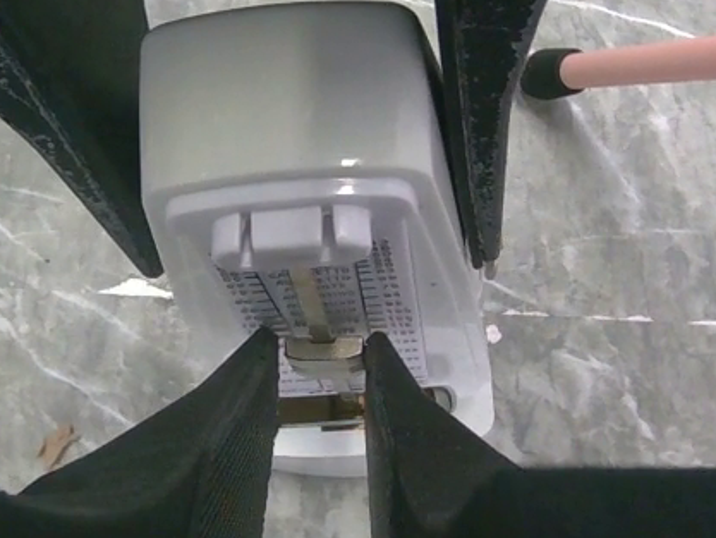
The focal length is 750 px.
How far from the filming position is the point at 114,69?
12.0cm

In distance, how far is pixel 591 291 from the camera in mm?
290

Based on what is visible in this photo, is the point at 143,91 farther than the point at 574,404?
No

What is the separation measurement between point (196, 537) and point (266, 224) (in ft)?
0.13

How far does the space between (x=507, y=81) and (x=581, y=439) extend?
8.32 inches

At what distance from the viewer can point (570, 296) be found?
0.952ft

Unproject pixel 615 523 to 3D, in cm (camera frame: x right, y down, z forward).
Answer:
(1.1, 1.1, 3.3)

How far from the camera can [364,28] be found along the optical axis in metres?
0.10

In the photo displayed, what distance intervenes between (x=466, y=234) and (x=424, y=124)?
0.03 meters

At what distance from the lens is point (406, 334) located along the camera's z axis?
150mm

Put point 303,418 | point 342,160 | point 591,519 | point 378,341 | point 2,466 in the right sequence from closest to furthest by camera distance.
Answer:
point 591,519 → point 342,160 → point 378,341 → point 303,418 → point 2,466

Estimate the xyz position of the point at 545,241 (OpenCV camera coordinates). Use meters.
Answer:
(0.074, -0.011, 0.295)

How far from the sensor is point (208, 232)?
0.10 meters

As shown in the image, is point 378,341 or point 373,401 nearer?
point 373,401

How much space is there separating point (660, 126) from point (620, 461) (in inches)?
5.29

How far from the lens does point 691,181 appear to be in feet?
0.98

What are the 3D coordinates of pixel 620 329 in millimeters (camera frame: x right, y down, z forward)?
(101, 23, 287)

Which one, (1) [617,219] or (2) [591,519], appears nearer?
(2) [591,519]

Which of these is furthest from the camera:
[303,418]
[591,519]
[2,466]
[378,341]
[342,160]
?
[2,466]

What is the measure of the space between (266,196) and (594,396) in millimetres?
220

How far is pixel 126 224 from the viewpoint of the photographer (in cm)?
12.4

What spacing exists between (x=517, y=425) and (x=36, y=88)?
0.735ft

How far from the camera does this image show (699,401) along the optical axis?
0.28 meters
